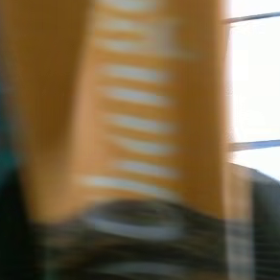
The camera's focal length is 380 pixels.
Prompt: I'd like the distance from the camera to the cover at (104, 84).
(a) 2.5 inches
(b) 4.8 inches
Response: (a)

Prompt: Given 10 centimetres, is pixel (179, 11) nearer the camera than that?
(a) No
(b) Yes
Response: (b)

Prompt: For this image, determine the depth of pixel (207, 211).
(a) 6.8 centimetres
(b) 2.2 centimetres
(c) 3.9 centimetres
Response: (a)

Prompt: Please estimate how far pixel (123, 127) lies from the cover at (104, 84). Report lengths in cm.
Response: 0.8 centimetres

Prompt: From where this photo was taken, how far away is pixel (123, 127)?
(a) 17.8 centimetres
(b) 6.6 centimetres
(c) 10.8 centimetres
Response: (b)

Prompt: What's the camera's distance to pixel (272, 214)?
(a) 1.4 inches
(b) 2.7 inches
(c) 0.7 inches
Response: (b)

